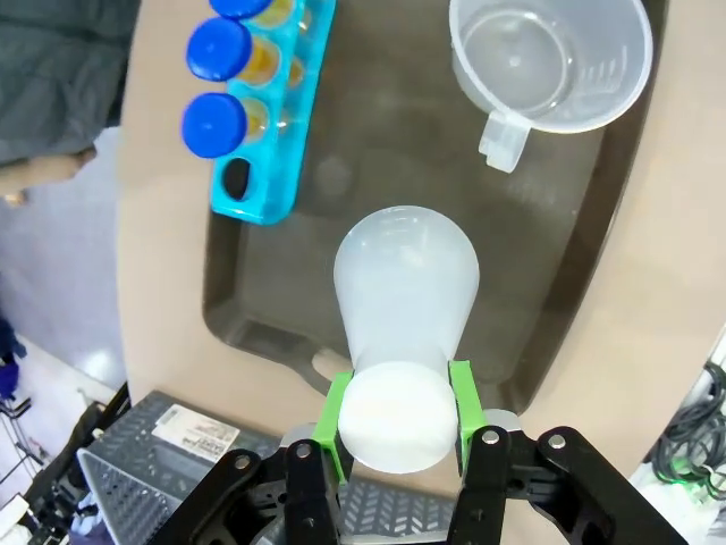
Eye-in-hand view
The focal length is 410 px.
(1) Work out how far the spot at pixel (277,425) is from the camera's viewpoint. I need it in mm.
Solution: 411 millimeters.
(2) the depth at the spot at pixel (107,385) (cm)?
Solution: 181.4 centimeters.
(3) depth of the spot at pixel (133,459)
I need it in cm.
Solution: 32.5 centimeters.
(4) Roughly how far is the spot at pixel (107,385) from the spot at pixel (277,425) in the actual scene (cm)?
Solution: 192.9 centimeters.
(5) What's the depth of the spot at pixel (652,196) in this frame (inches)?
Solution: 10.3 inches.
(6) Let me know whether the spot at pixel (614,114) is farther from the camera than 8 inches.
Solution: Nope.
